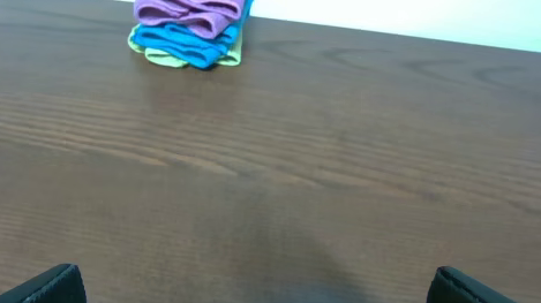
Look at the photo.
The side-to-side move that centers the gripper on the green cloth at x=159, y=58 is 11 centimetres left.
To be level with the green cloth, the gripper must still advance 38 centimetres.
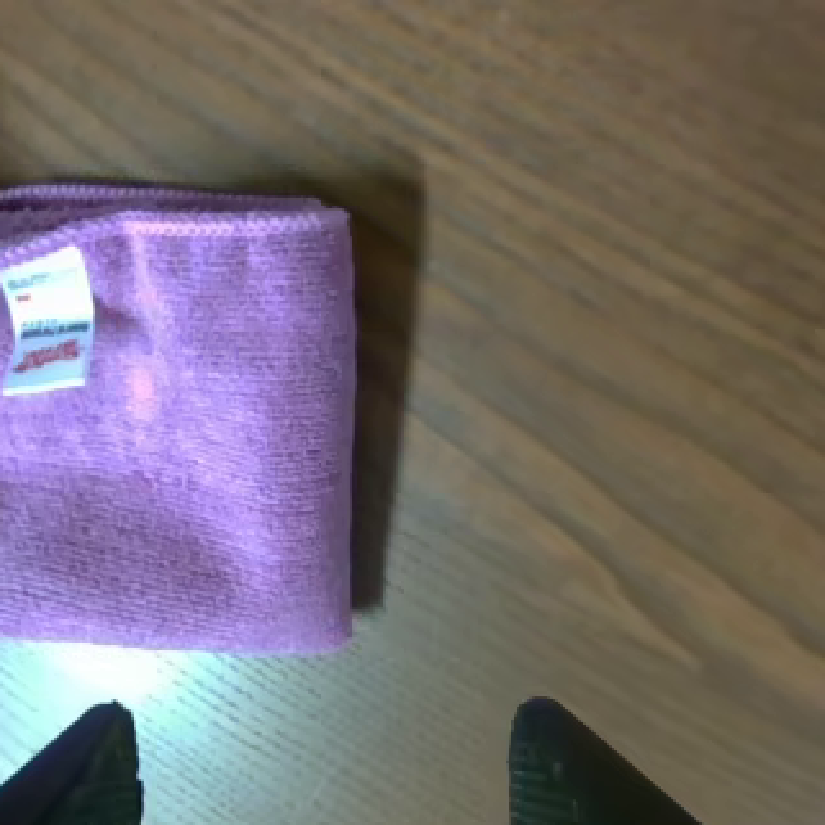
The side-to-side move that centers the gripper on the small white tag is 7 centimetres left.
To be level with the small white tag, the gripper must still advance 13 centimetres.
